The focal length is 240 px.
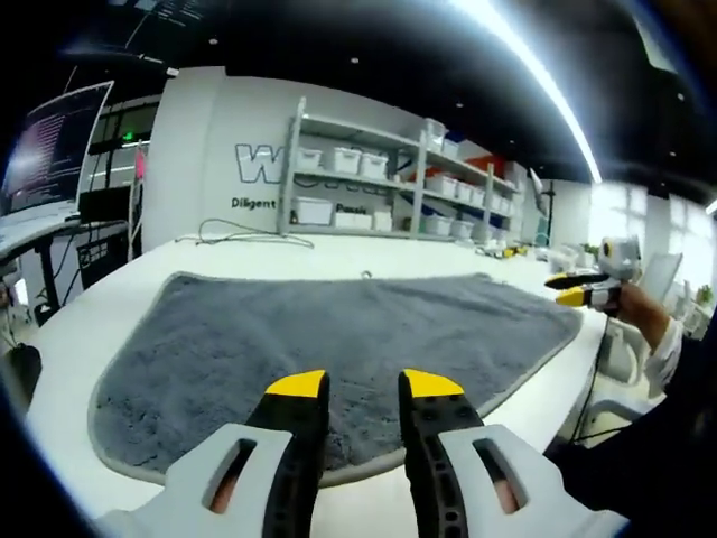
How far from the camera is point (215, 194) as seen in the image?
88.12 inches

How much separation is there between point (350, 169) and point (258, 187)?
3.635ft

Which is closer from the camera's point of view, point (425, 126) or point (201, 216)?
point (201, 216)

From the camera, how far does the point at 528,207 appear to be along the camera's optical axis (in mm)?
4537

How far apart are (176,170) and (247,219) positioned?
105.5cm

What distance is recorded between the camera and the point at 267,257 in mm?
585

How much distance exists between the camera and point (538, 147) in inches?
124.72

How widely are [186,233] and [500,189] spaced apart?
515.2 centimetres

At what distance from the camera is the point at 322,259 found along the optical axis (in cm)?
63.4

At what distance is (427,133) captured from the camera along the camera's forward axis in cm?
262.4

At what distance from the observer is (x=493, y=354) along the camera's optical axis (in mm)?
226

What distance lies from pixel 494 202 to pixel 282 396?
4.33 m

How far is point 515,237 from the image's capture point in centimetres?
441.8

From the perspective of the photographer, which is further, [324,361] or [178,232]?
[178,232]

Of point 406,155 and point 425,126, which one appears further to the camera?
point 406,155

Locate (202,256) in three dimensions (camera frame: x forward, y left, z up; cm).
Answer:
(52.6, 42.2, 3.6)

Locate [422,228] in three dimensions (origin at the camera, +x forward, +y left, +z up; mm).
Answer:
(3430, -897, 617)
